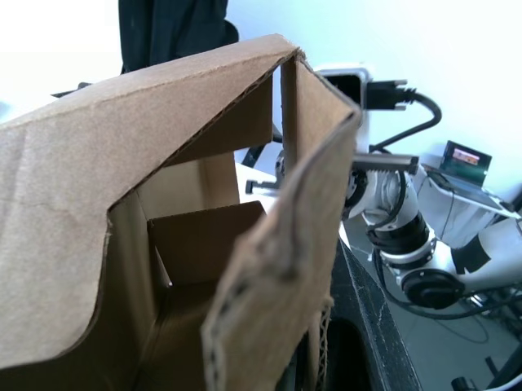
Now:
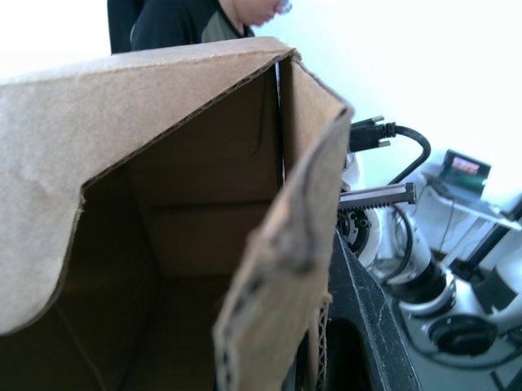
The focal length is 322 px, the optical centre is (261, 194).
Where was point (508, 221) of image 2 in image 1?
[508, 212]
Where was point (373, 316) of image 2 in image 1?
on the gripper
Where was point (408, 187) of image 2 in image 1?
moved
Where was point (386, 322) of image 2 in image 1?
on the gripper
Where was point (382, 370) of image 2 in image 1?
on the gripper
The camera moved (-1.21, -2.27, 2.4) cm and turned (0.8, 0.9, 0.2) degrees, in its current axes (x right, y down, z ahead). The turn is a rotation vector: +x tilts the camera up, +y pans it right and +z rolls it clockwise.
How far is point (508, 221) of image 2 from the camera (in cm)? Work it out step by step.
Match in image 1: (508, 212)
Lens distortion: too large to triangulate
Depth by eye ≈ 119.6 cm
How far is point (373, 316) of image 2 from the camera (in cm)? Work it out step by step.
Match in image 1: it moves with the camera, so can't triangulate
Depth by eye ≈ 6.8 cm
